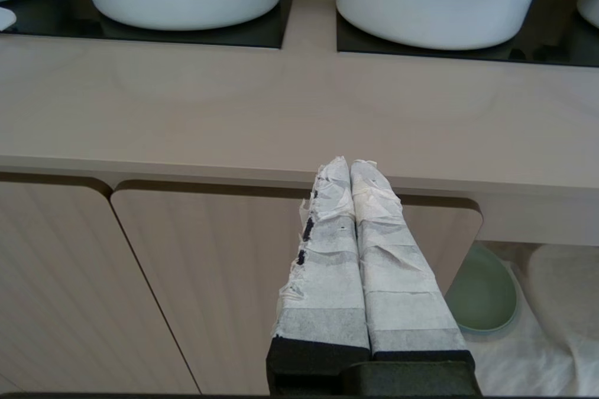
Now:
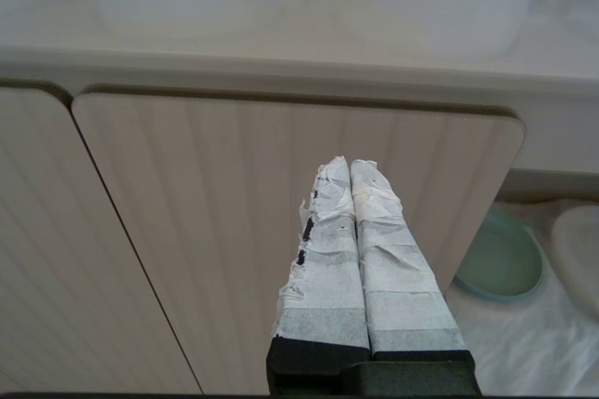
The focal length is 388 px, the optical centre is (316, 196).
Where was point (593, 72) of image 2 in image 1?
[534, 174]
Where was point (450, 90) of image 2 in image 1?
[419, 187]
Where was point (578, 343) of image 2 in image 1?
[547, 371]
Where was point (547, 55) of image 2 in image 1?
[500, 156]
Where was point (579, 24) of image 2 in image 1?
[532, 117]
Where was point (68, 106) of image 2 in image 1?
[107, 196]
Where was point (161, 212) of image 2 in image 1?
[179, 271]
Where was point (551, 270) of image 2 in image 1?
[525, 303]
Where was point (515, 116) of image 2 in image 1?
[473, 205]
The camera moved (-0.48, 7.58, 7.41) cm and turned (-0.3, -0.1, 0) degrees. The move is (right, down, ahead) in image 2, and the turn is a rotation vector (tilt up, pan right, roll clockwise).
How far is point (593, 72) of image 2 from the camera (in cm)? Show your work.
Same point in image 1: (534, 174)
Lens distortion: small
Corrected for the turn = (534, 174) rotated by (0.3, 0.1, 0) degrees = (535, 172)
Shift in y = 172 − 72 = 100 px
Pixels from centre = 172 − 196 = -24 px
Depth = (focal length × move down − pixels from centre × move ahead) ÷ shift = (388 × 7.58 − (-24) × 7.41) ÷ 100 = (2941.04 − (-177.84)) ÷ 100 = 3118.88 ÷ 100 = 31.2 cm
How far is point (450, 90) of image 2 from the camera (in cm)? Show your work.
Same point in image 1: (419, 187)
Lens distortion: small
Corrected for the turn = (419, 187) rotated by (0.3, 0.1, 0) degrees = (420, 185)
Shift in y = 185 − 90 = 95 px
Pixels from centre = 185 − 196 = -11 px
Depth = (focal length × move down − pixels from centre × move ahead) ÷ shift = (388 × 7.58 − (-11) × 7.41) ÷ 95 = (2941.04 − (-81.51)) ÷ 95 = 3022.55 ÷ 95 = 31.8 cm
